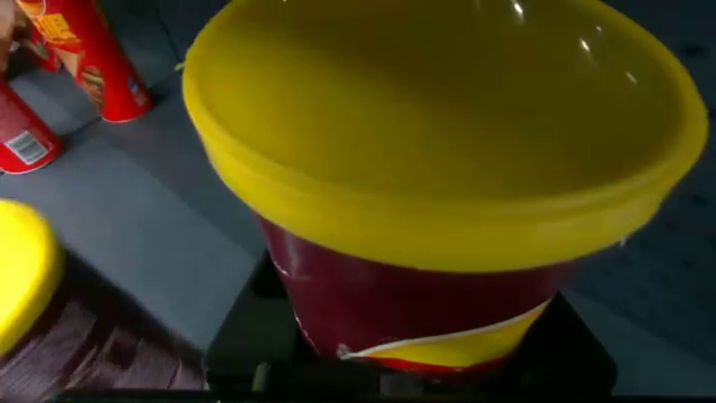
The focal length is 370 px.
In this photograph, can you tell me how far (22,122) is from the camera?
404 mm

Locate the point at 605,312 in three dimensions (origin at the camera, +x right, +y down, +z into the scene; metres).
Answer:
(0.211, 0.095, 0.316)

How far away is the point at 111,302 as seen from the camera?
0.13 metres

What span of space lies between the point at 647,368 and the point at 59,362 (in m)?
0.37

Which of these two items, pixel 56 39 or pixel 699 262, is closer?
pixel 699 262

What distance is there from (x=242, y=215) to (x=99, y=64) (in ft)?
0.80

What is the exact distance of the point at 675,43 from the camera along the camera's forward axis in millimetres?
184

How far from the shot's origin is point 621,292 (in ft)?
0.98

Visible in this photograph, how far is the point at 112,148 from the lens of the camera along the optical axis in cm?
45.6

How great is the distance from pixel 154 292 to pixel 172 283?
0.02m

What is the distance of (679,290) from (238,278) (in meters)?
0.35

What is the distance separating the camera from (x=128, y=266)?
355mm

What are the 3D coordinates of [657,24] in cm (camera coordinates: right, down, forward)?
(14.9, -8.9, 18.4)

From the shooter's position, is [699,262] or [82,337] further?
[699,262]

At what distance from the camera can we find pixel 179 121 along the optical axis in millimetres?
484

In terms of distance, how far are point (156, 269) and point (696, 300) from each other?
0.44m

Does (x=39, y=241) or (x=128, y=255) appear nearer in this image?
(x=39, y=241)

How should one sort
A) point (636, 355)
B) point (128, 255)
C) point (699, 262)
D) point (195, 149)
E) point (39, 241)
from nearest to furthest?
1. point (39, 241)
2. point (699, 262)
3. point (636, 355)
4. point (128, 255)
5. point (195, 149)

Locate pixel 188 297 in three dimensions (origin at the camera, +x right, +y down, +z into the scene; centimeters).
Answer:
(-15.5, 8.7, 33.6)

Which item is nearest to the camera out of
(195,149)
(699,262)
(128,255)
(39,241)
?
(39,241)

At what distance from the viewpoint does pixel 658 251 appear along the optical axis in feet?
0.85

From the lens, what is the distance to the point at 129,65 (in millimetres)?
448

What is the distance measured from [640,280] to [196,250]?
386 millimetres
